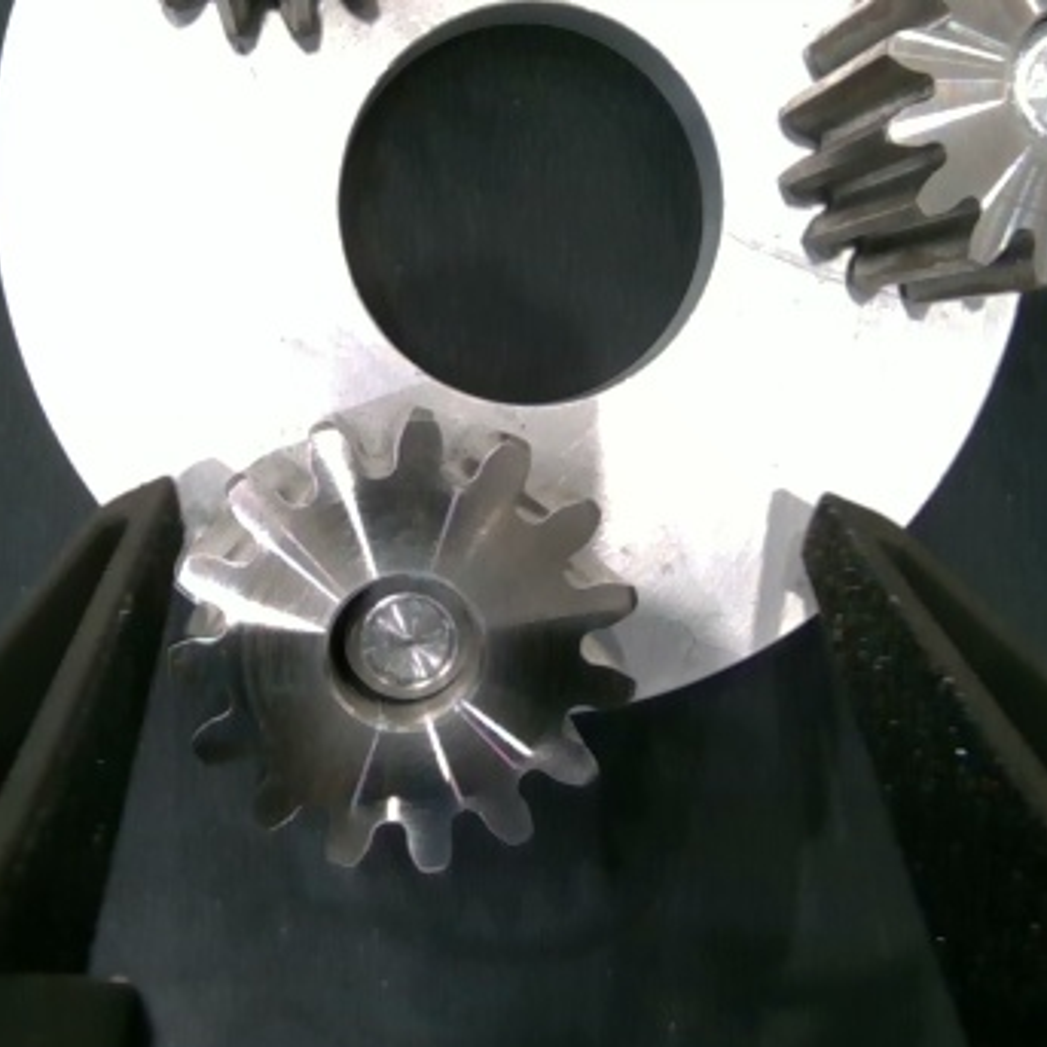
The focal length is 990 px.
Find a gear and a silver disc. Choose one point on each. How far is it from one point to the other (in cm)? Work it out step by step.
Gear: at (401, 593), depth ≈ 10.5 cm
Silver disc: at (206, 340), depth ≈ 13.0 cm
Gap in the image plane ≈ 4.1 cm
Depth gap = 13.0 − 10.5 = 2.5 cm
Straight-line distance = √(gap in the image plane² + depth gap²) = √(4.1² + 2.5²) = 4.8 cm
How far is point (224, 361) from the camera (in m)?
0.13
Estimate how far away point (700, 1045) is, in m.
0.16
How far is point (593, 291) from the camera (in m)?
0.14
